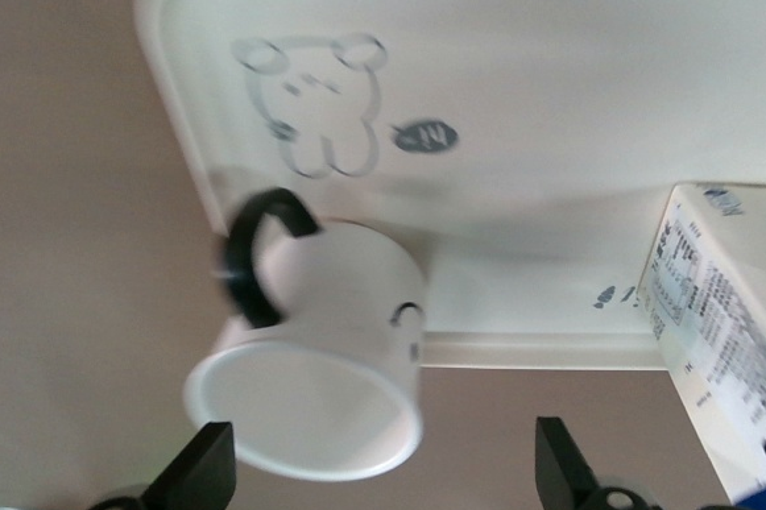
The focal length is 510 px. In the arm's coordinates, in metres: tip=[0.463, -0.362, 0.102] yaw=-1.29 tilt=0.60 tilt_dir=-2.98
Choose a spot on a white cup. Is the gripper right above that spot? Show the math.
White cup: pixel (330, 423)
Where the gripper would land: (415, 223)
Error right in the picture ≈ -0.035 m
Error up in the picture ≈ -0.060 m
Picture right, in the arm's axes = (cos(yaw), sin(yaw)) = (cos(-1.29), sin(-1.29)) = (0.277, -0.961)
Picture up, in the arm's axes = (-sin(yaw), cos(yaw)) = (0.961, 0.277)
Move = error right × picture right + error up × picture up = -0.035 × (0.277, -0.961) + (-0.060) × (0.961, 0.277) = (-0.067, 0.017) m
Target = tip + move = (0.463, -0.362) + (-0.067, 0.017) = (0.396, -0.345) m
Length of the move = √((-0.067)² + 0.017²) = 0.069 m
Lined up (within 0.02 m)? 0.069 ≥ 0.02, so no
